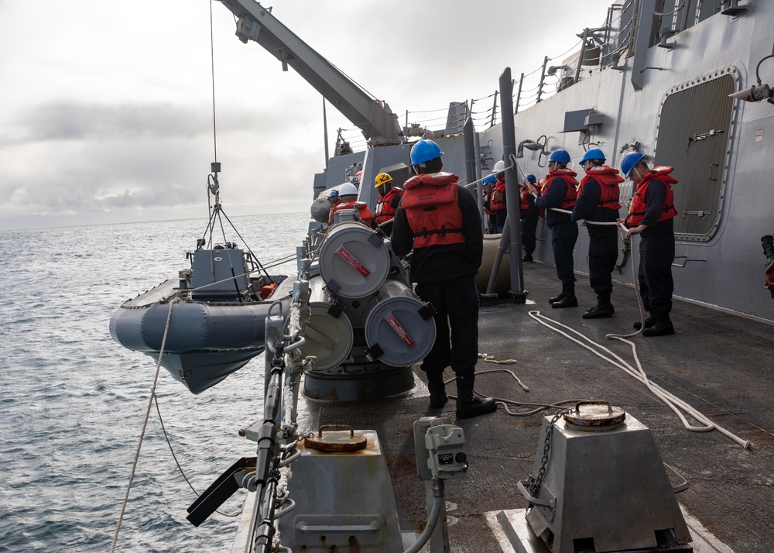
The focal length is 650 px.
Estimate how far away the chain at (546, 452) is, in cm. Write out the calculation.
Edge pixels: (562, 412), (531, 495)
True span ≈ 32.9 cm
Span in pixels = √((562 - 531)² + (495 - 412)²) = 89 px
Distance from the camera = focal length × true span / span in pixels = 650 × 32.9 / 89 = 240.3 cm
